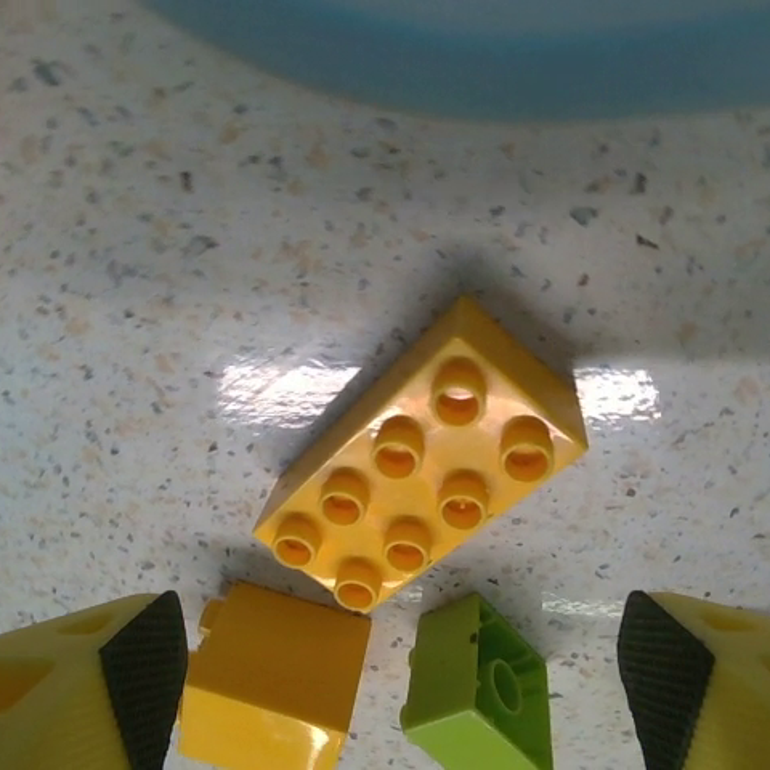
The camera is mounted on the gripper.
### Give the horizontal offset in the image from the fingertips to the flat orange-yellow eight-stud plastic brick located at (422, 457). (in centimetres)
0.4 cm to the right.

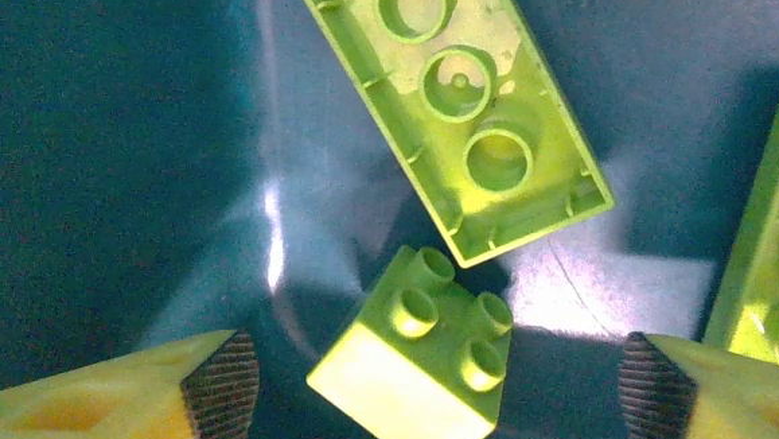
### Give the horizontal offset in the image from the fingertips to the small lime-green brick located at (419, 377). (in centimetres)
0.3 cm to the left.

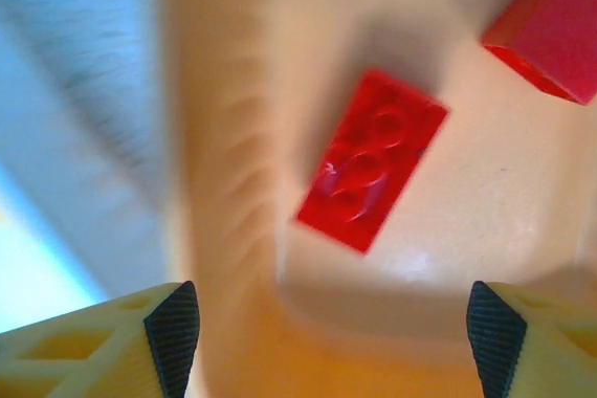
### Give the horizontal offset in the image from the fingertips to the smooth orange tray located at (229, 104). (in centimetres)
3.5 cm to the left.

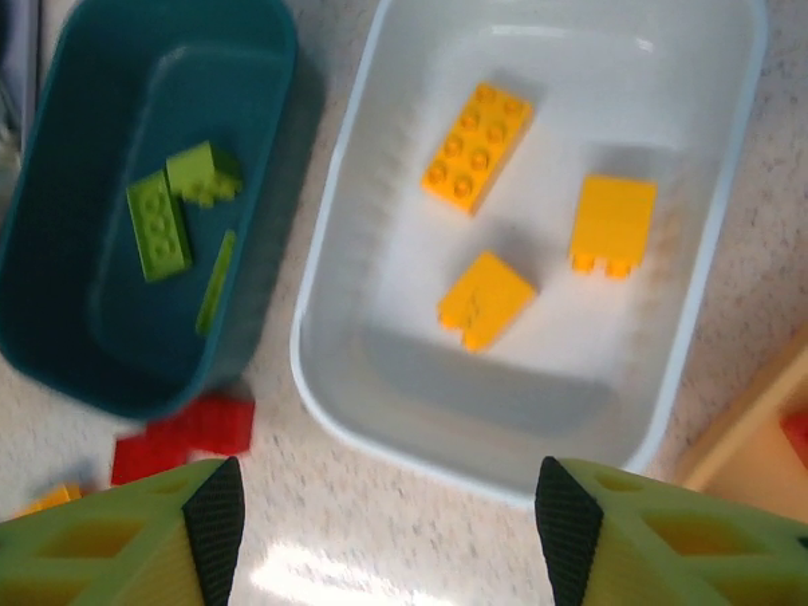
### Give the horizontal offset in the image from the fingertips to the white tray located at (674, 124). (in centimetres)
14.4 cm to the right.

